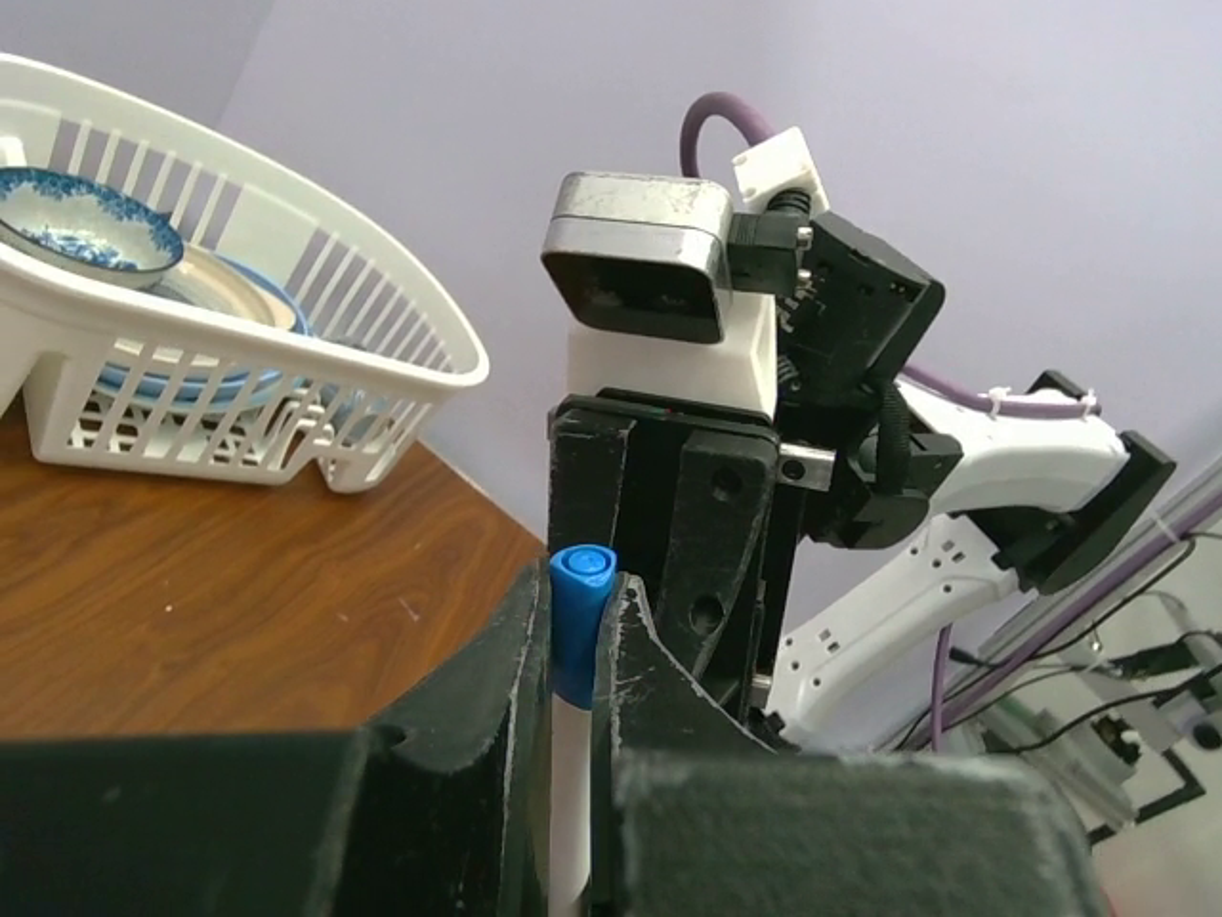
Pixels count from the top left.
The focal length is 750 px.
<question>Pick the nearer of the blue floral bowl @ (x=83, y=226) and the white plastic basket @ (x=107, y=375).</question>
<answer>The white plastic basket is nearer.</answer>
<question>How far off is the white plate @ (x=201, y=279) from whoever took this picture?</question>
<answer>Roughly 63.4 cm.</answer>
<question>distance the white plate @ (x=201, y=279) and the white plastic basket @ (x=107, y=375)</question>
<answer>About 21.6 cm.</answer>
